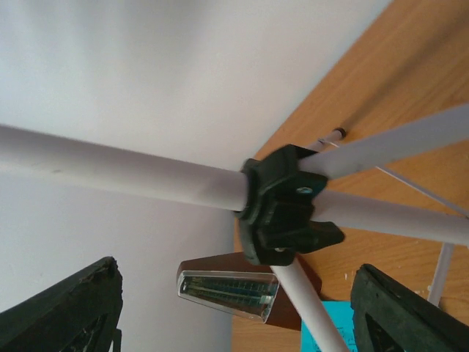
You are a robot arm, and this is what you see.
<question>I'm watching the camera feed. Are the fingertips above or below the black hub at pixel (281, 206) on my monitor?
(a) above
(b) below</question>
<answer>b</answer>
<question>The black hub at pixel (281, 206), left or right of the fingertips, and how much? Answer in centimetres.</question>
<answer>1.8 centimetres right</answer>
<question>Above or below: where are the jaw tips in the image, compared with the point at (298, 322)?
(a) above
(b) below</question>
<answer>a</answer>
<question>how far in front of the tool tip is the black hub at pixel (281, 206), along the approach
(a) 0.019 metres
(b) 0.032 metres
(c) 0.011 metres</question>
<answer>b</answer>
